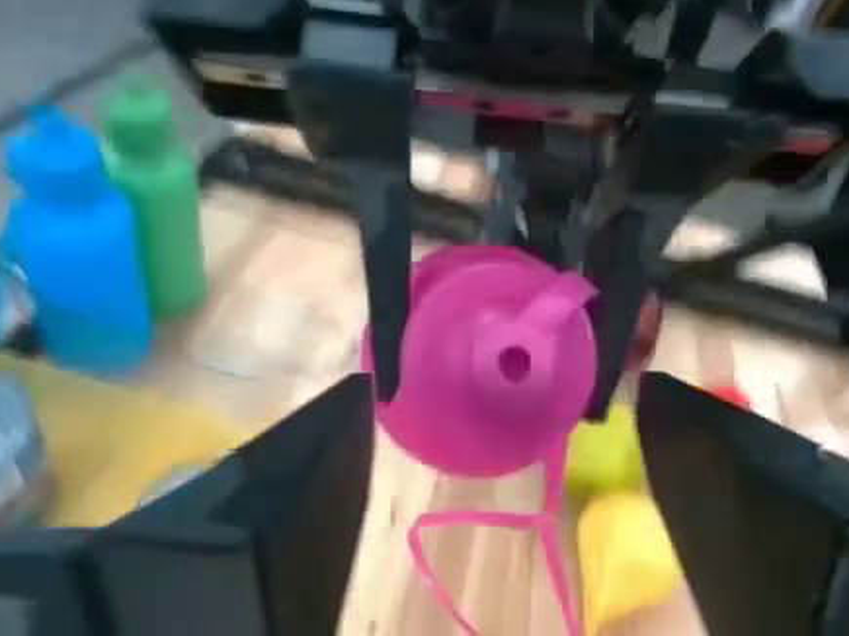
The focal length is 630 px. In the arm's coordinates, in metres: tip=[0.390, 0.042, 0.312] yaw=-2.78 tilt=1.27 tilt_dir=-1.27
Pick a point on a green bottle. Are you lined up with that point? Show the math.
Green bottle: at (153, 188)
Spot straight below the gripper: below the picture
Offset right in the picture ~ -0.203 m
Offset up in the picture ~ 0.326 m
Picture right, in the arm's axes = (cos(yaw), sin(yaw)) = (cos(-2.78), sin(-2.78)) = (-0.935, -0.354)
Picture up, in the arm's axes = (-sin(yaw), cos(yaw)) = (0.354, -0.935)
Move = offset right * picture right + offset up * picture up = -0.203 * (-0.935, -0.354) + 0.326 * (0.354, -0.935) = (0.305, -0.233) m
New position = tip + move = (0.390, 0.042) + (0.305, -0.233) = (0.695, -0.191) m
Length of the move = sqrt(0.305**2 + (-0.233)**2) = 0.384 m
Lined up (within 0.02 m)? 0.384 >= 0.02, so no
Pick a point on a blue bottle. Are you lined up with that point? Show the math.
Blue bottle: at (73, 227)
Spot straight below the gripper: below the picture
Offset right in the picture ~ -0.229 m
Offset up in the picture ~ 0.265 m
Picture right, in the arm's axes = (cos(yaw), sin(yaw)) = (cos(-2.78), sin(-2.78)) = (-0.935, -0.354)
Picture up, in the arm's axes = (-sin(yaw), cos(yaw)) = (0.354, -0.935)
Move = offset right * picture right + offset up * picture up = -0.229 * (-0.935, -0.354) + 0.265 * (0.354, -0.935) = (0.308, -0.167) m
New position = tip + move = (0.390, 0.042) + (0.308, -0.167) = (0.698, -0.125) m
Length of the move = sqrt(0.308**2 + (-0.167)**2) = 0.350 m
Lined up (within 0.02 m)? 0.350 >= 0.02, so no
